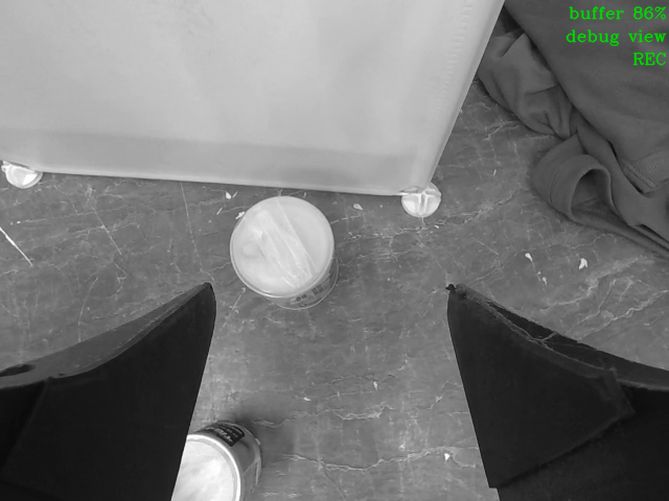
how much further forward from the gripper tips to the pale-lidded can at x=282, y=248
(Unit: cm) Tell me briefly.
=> 10.3 centimetres from the fingertips.
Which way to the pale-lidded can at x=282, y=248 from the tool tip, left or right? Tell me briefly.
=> For the pale-lidded can at x=282, y=248, it's left.
